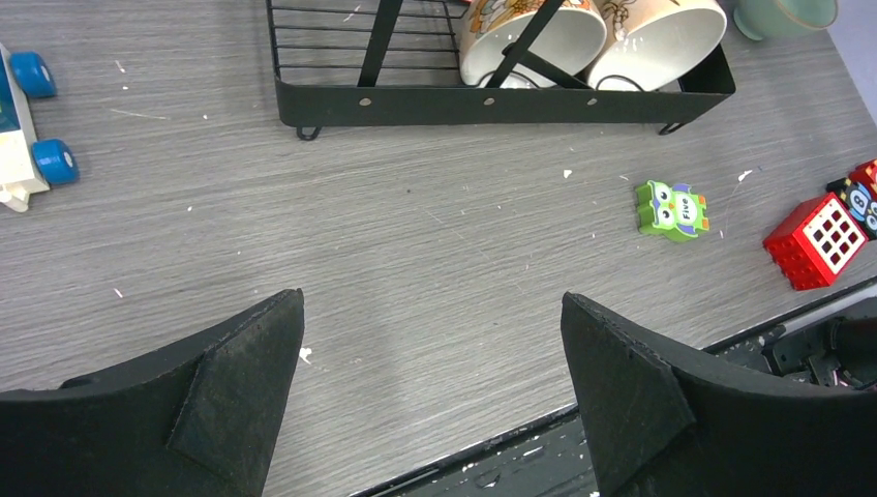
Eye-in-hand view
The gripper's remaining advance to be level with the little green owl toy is two hundred eighteen millimetres.
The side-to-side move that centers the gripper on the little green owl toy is two hundred twenty-three millimetres right.
